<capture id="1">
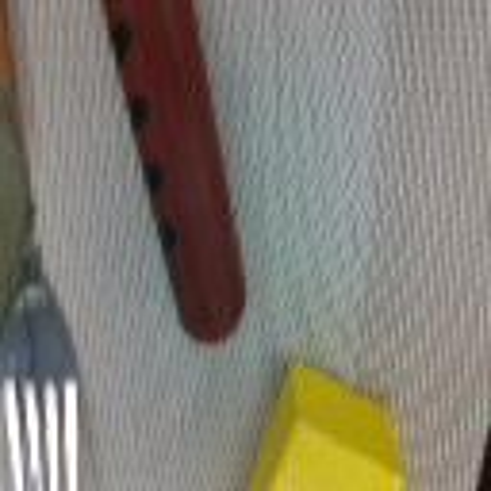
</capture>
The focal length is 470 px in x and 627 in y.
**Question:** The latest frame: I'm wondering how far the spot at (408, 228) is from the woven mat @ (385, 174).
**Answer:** 13mm

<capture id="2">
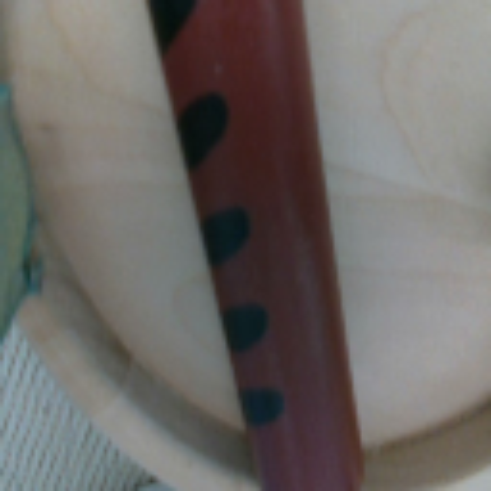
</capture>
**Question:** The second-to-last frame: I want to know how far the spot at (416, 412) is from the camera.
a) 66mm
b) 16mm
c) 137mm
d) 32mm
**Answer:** c) 137mm

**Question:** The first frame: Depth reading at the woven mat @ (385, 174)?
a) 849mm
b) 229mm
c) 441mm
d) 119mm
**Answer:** d) 119mm

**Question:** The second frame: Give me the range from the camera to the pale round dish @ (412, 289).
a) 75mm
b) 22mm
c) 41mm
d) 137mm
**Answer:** a) 75mm

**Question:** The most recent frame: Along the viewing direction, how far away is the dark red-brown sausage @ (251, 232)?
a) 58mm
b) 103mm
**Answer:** a) 58mm

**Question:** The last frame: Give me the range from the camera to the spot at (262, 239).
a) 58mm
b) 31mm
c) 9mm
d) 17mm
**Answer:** a) 58mm

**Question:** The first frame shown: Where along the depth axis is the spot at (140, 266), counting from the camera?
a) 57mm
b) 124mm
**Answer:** b) 124mm

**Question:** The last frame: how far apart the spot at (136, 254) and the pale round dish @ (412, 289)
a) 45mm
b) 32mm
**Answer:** a) 45mm

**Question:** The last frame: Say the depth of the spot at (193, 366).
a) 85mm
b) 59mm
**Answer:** a) 85mm

